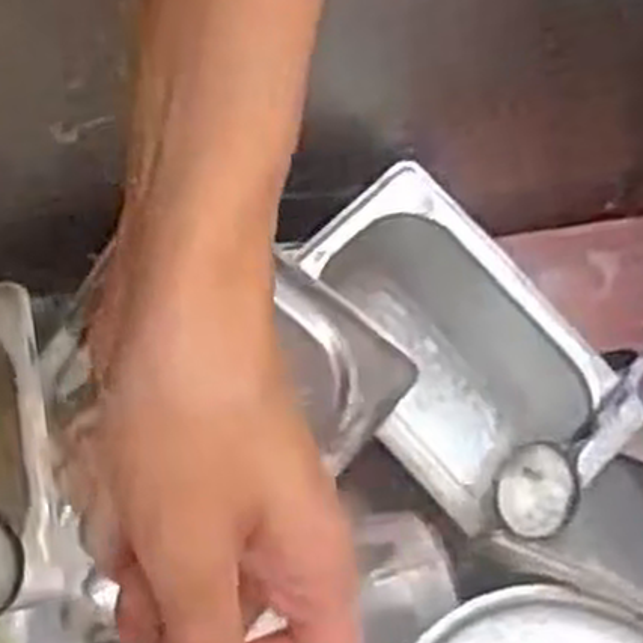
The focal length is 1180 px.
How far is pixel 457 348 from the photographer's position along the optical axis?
2.277ft

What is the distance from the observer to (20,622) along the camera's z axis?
2.003ft

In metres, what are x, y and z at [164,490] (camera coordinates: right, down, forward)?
(-0.042, 0.045, 0.316)

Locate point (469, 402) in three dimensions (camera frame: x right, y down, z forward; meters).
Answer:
(0.086, 0.048, 0.718)

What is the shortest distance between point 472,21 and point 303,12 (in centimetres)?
49.0

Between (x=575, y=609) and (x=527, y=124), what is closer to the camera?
(x=575, y=609)

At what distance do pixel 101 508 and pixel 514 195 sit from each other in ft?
1.726

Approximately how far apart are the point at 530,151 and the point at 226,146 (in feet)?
1.652

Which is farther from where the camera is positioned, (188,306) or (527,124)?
(527,124)

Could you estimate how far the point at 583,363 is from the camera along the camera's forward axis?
0.624 meters

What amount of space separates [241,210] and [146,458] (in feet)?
0.238

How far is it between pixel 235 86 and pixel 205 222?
4.1 centimetres

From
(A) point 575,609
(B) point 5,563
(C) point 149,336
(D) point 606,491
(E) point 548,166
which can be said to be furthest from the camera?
(E) point 548,166

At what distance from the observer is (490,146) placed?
809 millimetres

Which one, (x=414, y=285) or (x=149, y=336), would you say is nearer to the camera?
(x=149, y=336)

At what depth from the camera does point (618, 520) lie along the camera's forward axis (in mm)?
638

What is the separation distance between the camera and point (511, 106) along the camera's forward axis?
80.4 cm

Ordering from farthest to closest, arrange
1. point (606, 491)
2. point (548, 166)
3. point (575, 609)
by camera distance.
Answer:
1. point (548, 166)
2. point (606, 491)
3. point (575, 609)

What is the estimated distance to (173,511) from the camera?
1.040 ft

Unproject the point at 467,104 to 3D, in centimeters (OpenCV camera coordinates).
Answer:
(9.7, -14.7, 81.5)

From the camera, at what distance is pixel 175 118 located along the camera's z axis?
0.333m

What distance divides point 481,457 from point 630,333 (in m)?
0.109

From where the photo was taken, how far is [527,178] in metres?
0.798
